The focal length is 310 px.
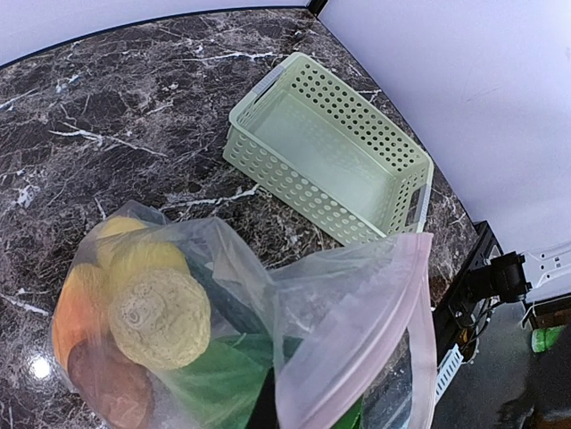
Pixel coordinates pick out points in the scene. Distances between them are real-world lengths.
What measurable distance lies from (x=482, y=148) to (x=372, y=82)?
299 mm

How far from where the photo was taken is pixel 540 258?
357 mm

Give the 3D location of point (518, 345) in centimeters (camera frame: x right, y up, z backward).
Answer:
(60.5, -32.4, -55.5)

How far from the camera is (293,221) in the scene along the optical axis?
0.416m

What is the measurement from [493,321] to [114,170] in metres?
0.763

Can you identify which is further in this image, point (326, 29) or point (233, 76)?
point (326, 29)

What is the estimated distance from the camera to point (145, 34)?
0.430 metres

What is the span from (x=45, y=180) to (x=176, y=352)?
0.284 m

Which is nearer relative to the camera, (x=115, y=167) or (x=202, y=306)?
(x=202, y=306)

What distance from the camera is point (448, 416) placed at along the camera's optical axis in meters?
0.400

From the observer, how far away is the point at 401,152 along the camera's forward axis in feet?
1.602

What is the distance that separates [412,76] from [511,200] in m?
0.380

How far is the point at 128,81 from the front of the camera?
0.385m

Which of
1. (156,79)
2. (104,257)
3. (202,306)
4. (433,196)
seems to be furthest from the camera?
(433,196)

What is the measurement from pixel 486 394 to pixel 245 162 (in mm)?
646

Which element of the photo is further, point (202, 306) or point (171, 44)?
point (171, 44)

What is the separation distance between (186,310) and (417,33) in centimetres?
72.6

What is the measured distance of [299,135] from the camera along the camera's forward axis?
1.557 feet

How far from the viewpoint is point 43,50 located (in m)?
0.347

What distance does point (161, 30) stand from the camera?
447 millimetres

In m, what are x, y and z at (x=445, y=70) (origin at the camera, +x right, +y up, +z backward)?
(0.379, 0.329, -0.567)

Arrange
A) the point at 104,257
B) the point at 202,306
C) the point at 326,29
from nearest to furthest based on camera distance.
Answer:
the point at 202,306
the point at 104,257
the point at 326,29

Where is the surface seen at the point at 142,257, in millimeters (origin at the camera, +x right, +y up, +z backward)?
(-112, -34, -235)
